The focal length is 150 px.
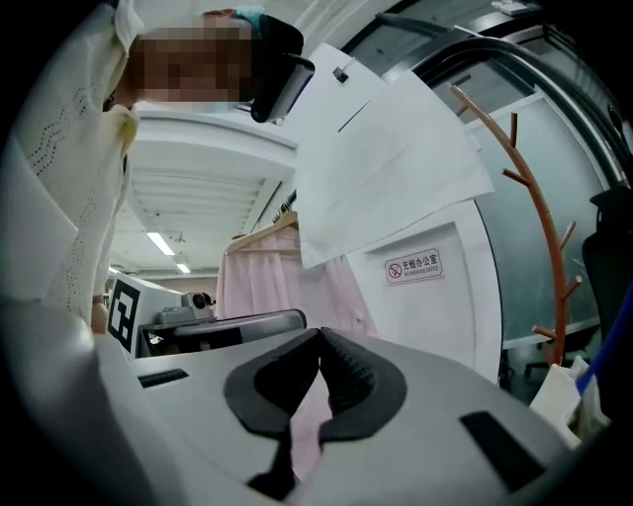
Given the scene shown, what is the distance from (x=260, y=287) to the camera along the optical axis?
1.276 ft

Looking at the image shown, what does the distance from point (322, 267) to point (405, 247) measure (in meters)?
0.367

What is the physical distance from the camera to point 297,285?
0.459 metres

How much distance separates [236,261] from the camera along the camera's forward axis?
376 millimetres

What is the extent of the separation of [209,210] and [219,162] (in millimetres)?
1357

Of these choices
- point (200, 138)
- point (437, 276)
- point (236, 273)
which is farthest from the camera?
point (200, 138)

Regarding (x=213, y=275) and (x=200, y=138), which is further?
(x=213, y=275)

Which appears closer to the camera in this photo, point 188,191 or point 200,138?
point 200,138

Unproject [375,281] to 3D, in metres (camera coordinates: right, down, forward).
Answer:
(0.275, 0.138, 0.721)

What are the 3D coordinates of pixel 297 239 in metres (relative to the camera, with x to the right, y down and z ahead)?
(-0.081, -0.049, 0.517)

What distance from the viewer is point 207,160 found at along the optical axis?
1.014m

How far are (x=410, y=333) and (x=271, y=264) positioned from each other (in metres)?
0.642

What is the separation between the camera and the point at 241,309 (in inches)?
13.45

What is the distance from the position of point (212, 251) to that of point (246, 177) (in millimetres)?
3068

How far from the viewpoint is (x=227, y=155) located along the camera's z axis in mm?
1047

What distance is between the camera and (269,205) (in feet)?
6.491

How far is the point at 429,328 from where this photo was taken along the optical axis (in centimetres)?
49.6

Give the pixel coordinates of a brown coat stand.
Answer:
(546, 218)
